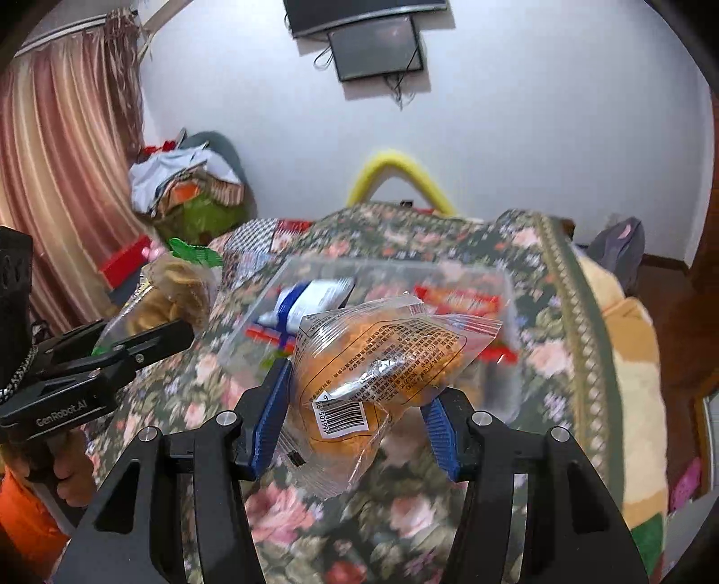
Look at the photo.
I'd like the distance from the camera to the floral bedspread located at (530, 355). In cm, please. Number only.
24.7
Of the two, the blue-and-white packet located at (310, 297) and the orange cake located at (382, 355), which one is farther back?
blue-and-white packet
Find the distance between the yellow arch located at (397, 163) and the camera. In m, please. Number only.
1.233
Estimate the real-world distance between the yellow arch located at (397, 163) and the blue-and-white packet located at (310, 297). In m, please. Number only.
1.210
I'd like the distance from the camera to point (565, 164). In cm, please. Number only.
92.4
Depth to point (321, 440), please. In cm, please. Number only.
9.0
